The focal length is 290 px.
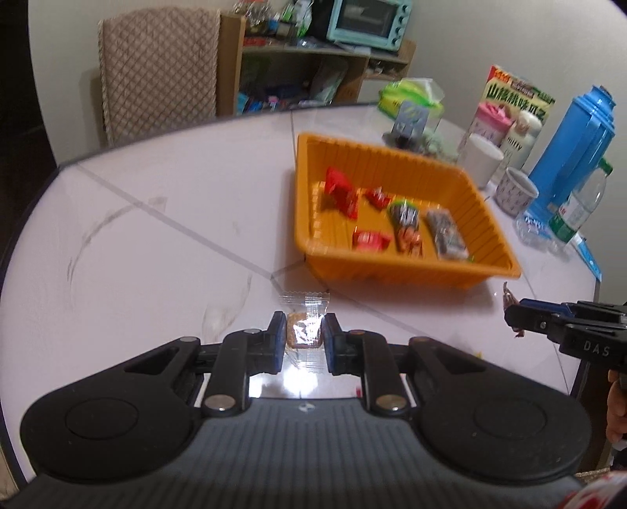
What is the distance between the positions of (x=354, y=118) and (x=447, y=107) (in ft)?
2.873

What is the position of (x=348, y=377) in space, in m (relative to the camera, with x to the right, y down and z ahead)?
(0.038, 0.119, 0.248)

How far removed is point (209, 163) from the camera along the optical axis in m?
0.411

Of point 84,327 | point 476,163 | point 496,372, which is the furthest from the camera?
point 476,163

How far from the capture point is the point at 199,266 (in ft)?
0.968

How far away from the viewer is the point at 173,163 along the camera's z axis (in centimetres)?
39.9

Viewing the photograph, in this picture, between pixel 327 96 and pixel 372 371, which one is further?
pixel 327 96

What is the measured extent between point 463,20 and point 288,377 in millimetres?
1466

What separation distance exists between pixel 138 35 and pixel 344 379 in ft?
3.555

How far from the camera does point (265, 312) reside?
0.906 feet

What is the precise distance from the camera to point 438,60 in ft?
3.522

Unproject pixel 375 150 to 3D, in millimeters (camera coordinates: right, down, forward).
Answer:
(98, -138, 392)

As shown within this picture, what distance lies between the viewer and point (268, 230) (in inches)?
13.58

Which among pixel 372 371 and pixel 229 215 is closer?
pixel 372 371

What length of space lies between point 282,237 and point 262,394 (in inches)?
7.15

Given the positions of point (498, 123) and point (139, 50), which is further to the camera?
point (139, 50)

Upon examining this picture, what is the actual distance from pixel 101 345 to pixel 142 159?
0.302m

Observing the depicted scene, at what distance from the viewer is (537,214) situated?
0.505m

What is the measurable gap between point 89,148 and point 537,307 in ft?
5.004

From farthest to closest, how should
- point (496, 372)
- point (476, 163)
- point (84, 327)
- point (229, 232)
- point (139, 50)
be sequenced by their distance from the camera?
point (139, 50)
point (476, 163)
point (229, 232)
point (84, 327)
point (496, 372)

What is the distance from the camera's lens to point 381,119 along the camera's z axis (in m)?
0.648

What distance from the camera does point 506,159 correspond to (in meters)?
0.517

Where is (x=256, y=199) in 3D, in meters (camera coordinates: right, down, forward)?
(-0.065, -0.063, 0.377)
